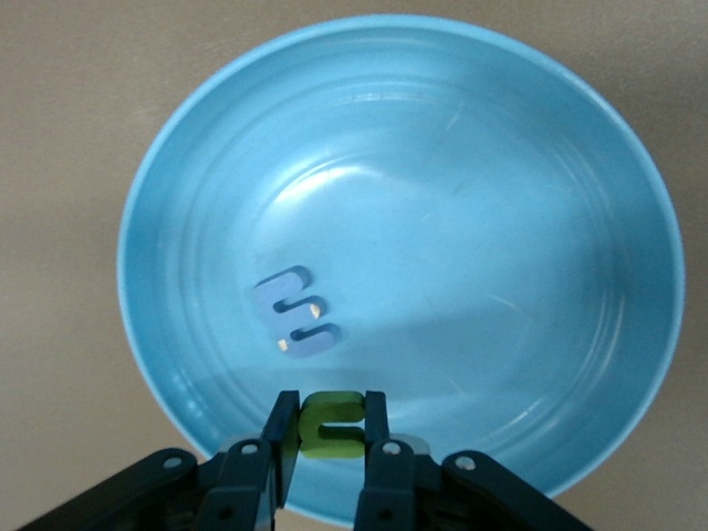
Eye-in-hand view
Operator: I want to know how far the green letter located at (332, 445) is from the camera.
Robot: 145 mm
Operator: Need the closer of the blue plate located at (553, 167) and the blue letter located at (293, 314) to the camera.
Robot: The blue plate
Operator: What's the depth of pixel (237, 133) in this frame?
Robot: 153 mm
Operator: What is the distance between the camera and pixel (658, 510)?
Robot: 198 mm
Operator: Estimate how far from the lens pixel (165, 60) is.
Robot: 158 mm
